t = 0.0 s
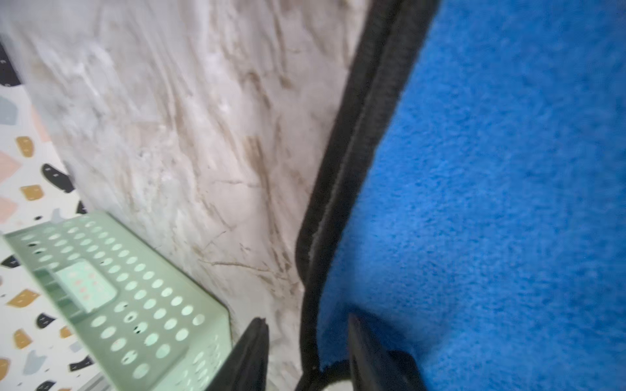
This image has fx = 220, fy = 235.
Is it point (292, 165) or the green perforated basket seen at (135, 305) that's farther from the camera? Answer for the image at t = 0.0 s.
green perforated basket seen at (135, 305)
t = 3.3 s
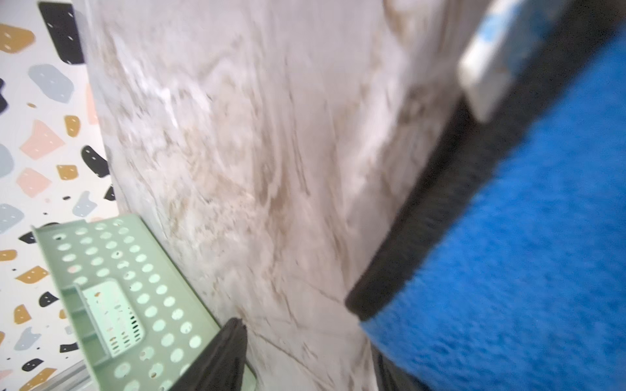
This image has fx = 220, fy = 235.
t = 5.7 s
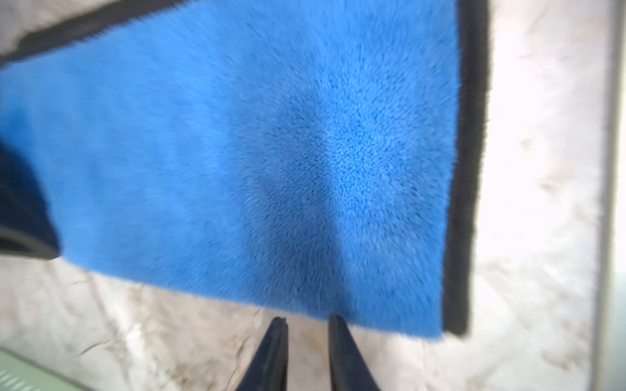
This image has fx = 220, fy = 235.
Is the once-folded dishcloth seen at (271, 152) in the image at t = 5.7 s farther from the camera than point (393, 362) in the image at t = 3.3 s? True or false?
True.
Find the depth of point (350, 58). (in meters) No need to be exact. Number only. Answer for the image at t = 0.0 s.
0.07
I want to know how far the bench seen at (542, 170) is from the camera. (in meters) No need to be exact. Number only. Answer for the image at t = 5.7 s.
0.08
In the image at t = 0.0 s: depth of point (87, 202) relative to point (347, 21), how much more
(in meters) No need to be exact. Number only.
0.23
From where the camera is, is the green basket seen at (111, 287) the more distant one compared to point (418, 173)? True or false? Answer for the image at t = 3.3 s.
True.
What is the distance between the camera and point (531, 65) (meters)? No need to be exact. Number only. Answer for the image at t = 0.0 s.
0.05
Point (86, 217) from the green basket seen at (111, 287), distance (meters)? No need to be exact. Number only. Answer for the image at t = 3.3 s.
0.21
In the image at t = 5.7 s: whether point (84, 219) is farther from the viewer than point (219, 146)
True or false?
True.
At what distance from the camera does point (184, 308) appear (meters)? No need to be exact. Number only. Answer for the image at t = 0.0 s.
0.19
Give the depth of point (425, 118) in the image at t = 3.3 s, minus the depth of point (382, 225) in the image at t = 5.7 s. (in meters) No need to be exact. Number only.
-0.04
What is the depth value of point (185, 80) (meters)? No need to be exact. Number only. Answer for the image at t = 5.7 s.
0.11
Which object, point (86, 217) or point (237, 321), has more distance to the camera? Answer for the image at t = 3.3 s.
point (86, 217)
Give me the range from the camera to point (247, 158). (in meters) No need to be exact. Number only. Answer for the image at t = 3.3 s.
0.12
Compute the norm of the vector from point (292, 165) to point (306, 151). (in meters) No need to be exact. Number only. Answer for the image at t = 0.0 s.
0.01
